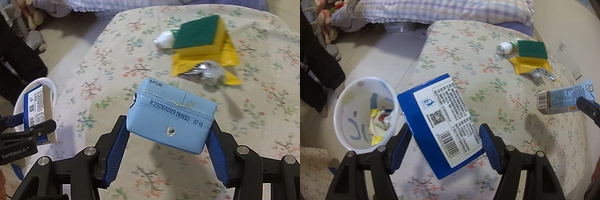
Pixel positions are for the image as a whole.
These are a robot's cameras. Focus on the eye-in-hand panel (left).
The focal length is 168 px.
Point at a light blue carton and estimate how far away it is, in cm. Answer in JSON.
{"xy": [172, 121], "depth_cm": 9.7}
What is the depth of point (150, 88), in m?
0.101
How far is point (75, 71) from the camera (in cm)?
36.9
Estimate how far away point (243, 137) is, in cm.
21.7
